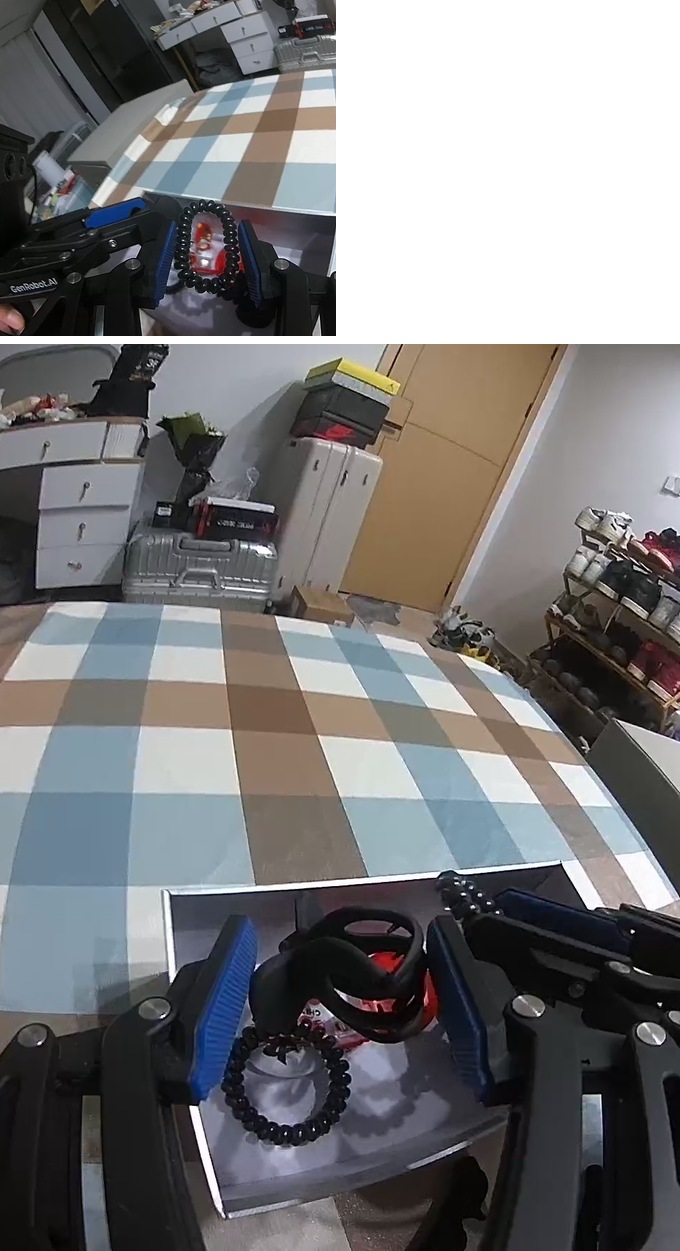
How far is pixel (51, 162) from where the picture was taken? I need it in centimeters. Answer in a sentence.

It's roughly 110.0 centimeters from the lens.

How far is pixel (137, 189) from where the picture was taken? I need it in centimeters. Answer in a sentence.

It's roughly 35.7 centimeters from the lens.

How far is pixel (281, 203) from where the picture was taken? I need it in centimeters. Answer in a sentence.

It's roughly 17.5 centimeters from the lens.

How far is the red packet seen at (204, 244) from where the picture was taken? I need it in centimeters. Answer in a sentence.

It's roughly 18.2 centimeters from the lens.

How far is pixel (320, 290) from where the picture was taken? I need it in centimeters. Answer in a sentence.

It's roughly 5.2 centimeters from the lens.

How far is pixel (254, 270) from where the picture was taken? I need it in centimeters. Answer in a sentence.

It's roughly 6.9 centimeters from the lens.

